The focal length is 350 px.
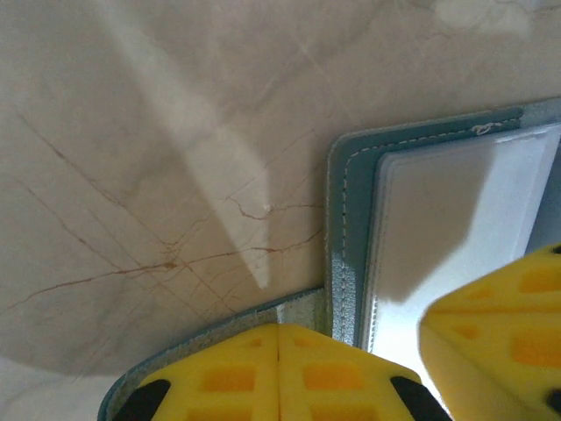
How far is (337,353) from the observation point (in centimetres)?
7.2

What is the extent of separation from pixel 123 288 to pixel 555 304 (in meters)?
0.090

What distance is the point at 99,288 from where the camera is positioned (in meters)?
0.070

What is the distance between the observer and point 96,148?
0.195 feet

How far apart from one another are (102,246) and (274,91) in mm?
45

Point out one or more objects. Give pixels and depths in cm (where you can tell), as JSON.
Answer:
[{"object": "card holder", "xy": [346, 264], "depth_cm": 8.7}, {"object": "clear pocket", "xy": [447, 202]}]

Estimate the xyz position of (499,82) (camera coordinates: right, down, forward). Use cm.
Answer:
(5.8, -3.3, 8.8)

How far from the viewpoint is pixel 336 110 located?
7.4 centimetres

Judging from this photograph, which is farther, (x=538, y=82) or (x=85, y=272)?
(x=538, y=82)

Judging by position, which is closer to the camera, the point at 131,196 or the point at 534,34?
the point at 131,196

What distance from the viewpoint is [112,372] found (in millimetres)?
79

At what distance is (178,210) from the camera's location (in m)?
0.070

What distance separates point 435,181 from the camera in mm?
85

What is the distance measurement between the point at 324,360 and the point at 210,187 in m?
0.042

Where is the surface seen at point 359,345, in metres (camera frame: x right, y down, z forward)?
(0.025, 0.039, 0.101)

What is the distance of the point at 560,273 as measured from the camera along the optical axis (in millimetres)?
80

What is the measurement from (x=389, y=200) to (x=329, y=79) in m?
0.032

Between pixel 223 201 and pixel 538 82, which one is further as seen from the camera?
pixel 538 82
